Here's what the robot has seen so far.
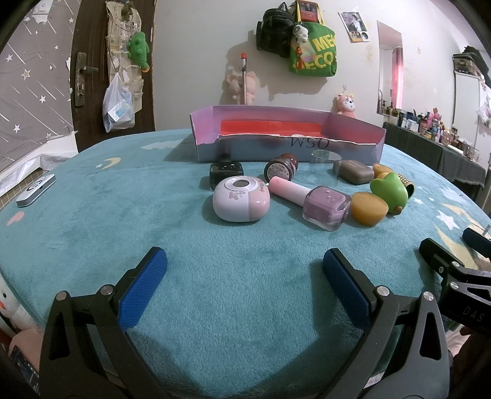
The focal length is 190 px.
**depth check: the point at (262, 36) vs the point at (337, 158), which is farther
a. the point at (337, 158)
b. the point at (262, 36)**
b. the point at (262, 36)

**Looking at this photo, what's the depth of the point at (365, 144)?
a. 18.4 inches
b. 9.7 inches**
b. 9.7 inches

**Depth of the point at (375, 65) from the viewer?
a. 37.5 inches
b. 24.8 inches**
a. 37.5 inches

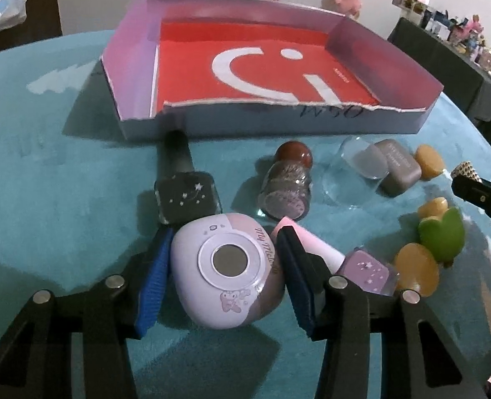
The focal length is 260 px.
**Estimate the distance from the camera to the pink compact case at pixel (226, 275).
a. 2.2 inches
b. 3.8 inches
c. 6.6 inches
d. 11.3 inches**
b. 3.8 inches

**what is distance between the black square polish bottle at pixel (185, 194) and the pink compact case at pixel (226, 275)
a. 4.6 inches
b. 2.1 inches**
b. 2.1 inches

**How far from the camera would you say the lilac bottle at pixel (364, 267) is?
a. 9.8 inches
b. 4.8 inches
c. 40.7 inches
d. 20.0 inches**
b. 4.8 inches

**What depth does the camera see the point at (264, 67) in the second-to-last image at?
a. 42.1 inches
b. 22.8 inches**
a. 42.1 inches

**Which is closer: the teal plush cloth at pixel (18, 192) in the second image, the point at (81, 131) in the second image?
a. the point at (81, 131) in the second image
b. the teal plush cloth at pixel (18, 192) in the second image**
b. the teal plush cloth at pixel (18, 192) in the second image

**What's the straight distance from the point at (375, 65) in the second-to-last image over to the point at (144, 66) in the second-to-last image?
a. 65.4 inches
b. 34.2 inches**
a. 65.4 inches

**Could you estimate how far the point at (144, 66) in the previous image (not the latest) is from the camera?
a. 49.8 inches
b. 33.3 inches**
b. 33.3 inches

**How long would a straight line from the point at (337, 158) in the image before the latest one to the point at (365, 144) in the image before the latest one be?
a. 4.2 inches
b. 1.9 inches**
a. 4.2 inches

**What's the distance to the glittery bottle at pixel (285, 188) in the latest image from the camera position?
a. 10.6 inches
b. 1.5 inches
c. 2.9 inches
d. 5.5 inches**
d. 5.5 inches

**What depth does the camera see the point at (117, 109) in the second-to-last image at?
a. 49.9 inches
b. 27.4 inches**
b. 27.4 inches

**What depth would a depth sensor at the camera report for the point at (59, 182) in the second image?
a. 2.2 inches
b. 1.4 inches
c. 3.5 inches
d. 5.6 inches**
d. 5.6 inches

